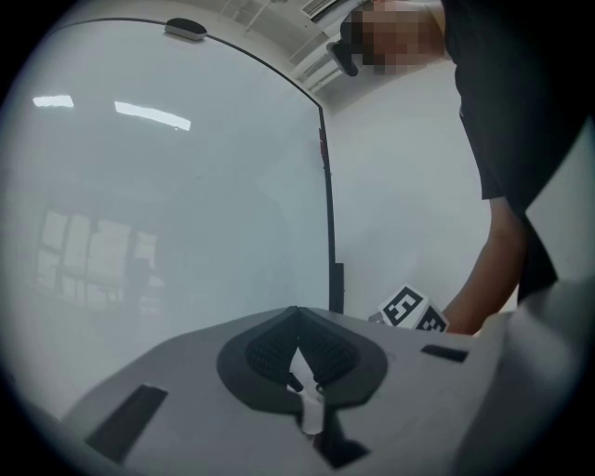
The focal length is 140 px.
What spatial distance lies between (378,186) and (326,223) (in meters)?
0.687

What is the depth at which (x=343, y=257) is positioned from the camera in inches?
33.50

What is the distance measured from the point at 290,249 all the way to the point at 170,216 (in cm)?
18.2

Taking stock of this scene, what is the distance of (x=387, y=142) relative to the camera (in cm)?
75.0

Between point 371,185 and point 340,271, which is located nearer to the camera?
point 340,271

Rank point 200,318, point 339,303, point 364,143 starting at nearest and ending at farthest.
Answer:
point 200,318 < point 339,303 < point 364,143

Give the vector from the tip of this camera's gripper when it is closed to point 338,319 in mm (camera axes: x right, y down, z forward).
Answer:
(20, 2, -24)

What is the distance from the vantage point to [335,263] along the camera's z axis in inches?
11.81

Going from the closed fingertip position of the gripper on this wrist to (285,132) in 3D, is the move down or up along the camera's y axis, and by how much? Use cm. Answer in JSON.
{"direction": "up", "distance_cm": 30.3}

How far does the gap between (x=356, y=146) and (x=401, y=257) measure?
2.778 ft

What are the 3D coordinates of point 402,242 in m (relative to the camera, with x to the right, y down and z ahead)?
(0.549, 0.019, 0.641)

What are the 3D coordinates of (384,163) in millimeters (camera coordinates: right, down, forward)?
(557, -487, 755)

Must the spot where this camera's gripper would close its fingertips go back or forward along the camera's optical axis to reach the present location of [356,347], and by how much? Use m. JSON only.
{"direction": "back", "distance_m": 0.058}

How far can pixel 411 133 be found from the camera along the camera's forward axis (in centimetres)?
63.8

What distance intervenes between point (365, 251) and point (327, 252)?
1.844 feet

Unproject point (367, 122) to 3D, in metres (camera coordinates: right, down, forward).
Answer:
(0.557, -0.931, 0.860)

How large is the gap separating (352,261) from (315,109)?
0.785 metres

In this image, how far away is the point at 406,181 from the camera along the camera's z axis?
656 mm

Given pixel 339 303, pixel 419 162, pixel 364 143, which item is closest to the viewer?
pixel 339 303

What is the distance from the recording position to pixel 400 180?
0.683 metres

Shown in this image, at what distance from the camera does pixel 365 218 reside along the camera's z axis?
0.797 m

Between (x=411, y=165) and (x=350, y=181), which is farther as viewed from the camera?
(x=350, y=181)

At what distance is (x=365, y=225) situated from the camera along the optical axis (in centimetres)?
79.0

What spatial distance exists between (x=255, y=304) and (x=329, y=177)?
33.0cm

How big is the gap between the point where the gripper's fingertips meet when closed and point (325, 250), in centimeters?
20.6

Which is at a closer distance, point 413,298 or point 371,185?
point 413,298

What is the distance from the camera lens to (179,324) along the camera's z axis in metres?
0.116
